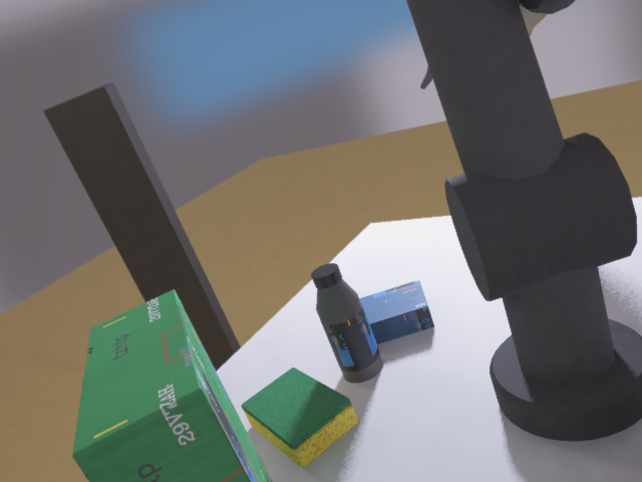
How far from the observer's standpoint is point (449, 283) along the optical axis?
0.716m

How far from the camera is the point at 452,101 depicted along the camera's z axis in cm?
40.4

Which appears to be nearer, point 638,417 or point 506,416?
point 638,417

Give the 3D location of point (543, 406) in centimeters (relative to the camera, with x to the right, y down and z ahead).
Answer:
(17.0, 12.7, 42.0)

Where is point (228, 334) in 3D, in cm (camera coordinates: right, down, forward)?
(-33.7, 34.2, 205.8)

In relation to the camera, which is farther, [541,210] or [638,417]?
[638,417]

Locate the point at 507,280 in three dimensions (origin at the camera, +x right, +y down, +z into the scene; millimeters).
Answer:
(131, 28, 386)

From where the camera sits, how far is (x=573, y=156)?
38.1 centimetres

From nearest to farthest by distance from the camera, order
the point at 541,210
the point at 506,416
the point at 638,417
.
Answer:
the point at 541,210 < the point at 638,417 < the point at 506,416

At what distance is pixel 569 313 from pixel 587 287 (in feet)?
0.076

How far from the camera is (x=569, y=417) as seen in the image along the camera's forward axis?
409 mm

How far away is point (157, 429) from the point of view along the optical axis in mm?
278

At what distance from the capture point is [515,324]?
437 millimetres

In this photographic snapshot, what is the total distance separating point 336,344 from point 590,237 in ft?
0.950

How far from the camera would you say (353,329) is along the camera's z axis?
571mm

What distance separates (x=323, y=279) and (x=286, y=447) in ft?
0.525

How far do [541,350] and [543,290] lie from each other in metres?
0.056

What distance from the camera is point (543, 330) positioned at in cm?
41.6

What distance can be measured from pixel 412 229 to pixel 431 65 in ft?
1.730

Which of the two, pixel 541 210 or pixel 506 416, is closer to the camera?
pixel 541 210

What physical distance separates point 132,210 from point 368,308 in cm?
150.3

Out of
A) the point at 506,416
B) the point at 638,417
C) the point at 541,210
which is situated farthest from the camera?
the point at 506,416

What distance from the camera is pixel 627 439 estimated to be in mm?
406
